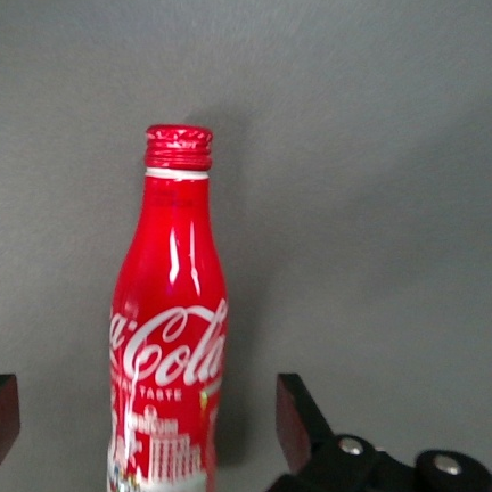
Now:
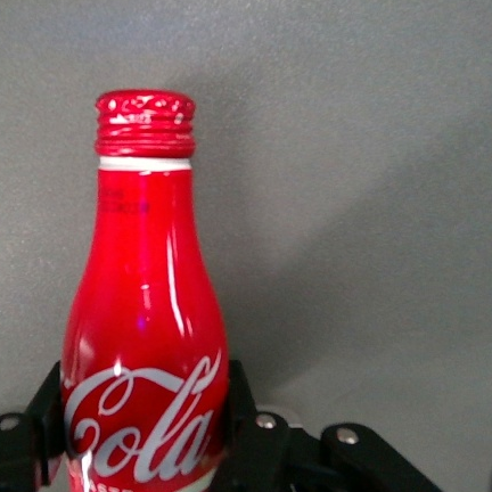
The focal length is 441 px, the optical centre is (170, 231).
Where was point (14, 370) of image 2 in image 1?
[48, 318]
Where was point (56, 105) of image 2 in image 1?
[88, 125]
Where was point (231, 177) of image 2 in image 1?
[212, 180]
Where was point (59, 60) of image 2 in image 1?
[92, 94]
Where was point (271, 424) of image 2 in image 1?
on the gripper
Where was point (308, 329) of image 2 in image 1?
[263, 290]
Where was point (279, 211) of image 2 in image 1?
[245, 205]
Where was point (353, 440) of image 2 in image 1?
on the gripper
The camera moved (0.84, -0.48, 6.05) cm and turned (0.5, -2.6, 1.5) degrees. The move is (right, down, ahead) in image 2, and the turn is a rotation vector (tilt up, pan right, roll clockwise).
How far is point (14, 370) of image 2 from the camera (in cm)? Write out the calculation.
Match in image 1: (48, 318)
Lens distortion: small
With the camera's turn undone = (48, 318) rotated by (-0.5, 2.6, -1.5) degrees = (71, 324)
Disparity in x = 71 − 14 = 57 px
Pixels from centre = 71 − 170 = -99 px
Depth = (focal length × move right − pixels from centre × move ahead) / disparity = (441 × 0.84 − (-99) × 6.05) / 57 = (370.44 − (-598.95)) / 57 = 969.39 / 57 = 17.0 cm
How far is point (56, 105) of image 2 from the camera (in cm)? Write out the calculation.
Match in image 1: (88, 125)
Lens distortion: small
With the camera's turn undone = (88, 125) rotated by (-0.5, 2.6, -1.5) degrees = (106, 132)
Disparity in x = 106 − 56 = 50 px
Pixels from centre = 106 − 170 = -64 px
Depth = (focal length × move right − pixels from centre × move ahead) / disparity = (441 × 0.84 − (-64) × 6.05) / 50 = (370.44 − (-387.2)) / 50 = 757.64 / 50 = 15.2 cm
